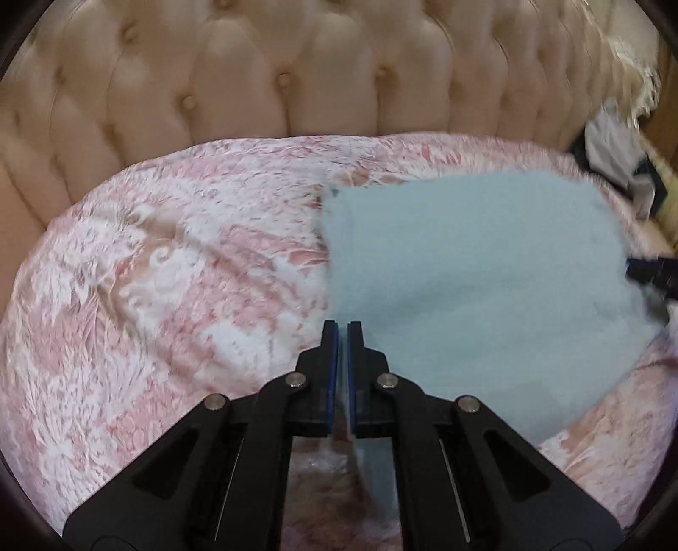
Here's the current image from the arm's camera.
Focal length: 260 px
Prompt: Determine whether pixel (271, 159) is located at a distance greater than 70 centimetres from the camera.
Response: no

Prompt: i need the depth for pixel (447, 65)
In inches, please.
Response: about 11.6 inches

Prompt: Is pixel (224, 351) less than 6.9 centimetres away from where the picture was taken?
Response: no

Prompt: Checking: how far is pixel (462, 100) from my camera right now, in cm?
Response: about 35.2 centimetres

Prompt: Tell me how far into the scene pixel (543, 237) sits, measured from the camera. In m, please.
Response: about 0.192 metres

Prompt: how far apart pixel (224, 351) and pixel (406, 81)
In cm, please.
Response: about 41.9 centimetres

